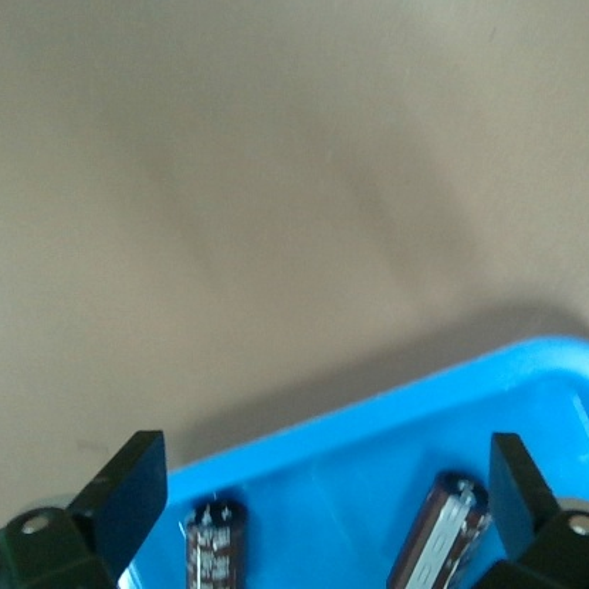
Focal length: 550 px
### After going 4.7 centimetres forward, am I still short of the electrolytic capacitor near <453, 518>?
Yes

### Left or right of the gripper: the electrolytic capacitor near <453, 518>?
Right

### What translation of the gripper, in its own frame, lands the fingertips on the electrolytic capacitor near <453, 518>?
5.0 centimetres to the right, then 5.8 centimetres down, then 6.7 centimetres forward

